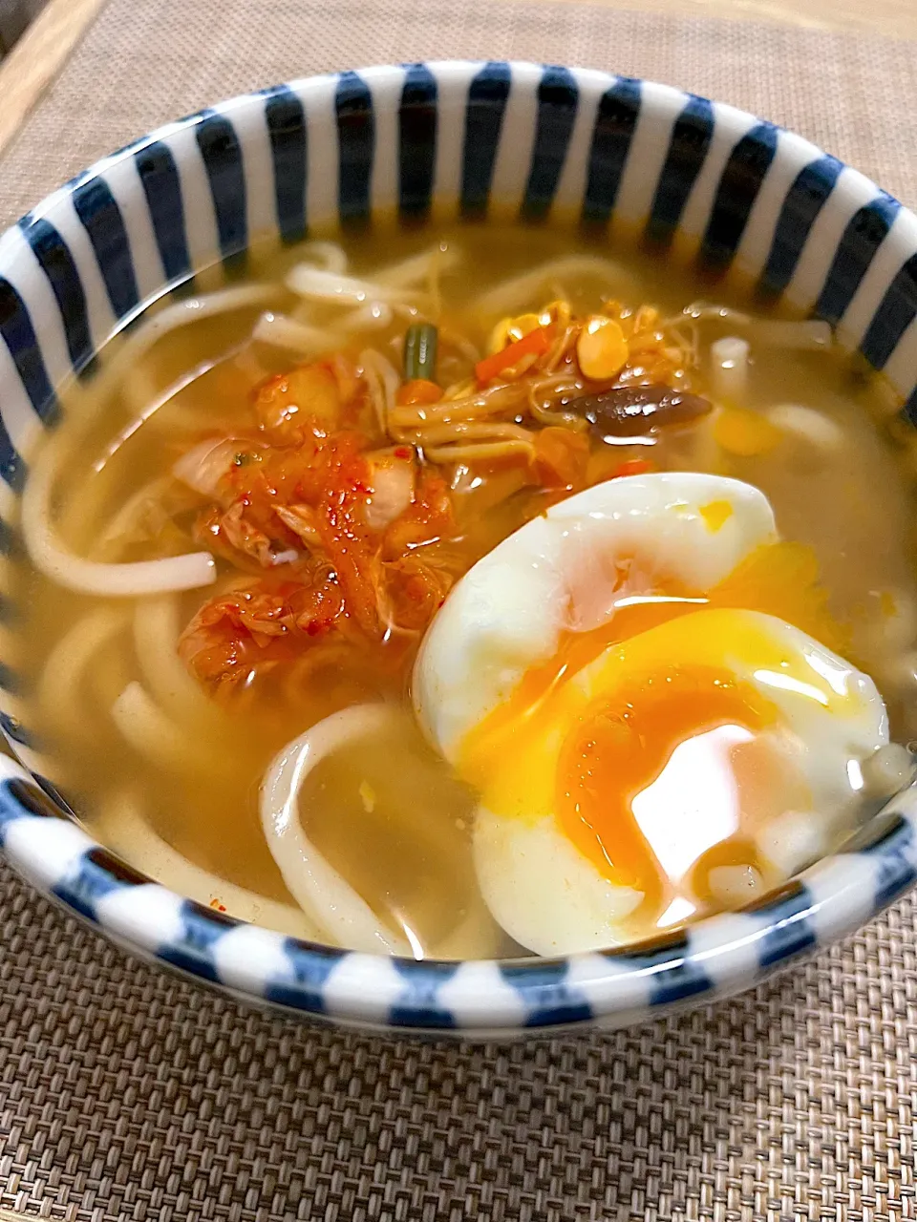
The real width of the soft boiled egg is roughly 6.5 centimetres.
The soft boiled egg sits 22.8 centimetres from the camera.
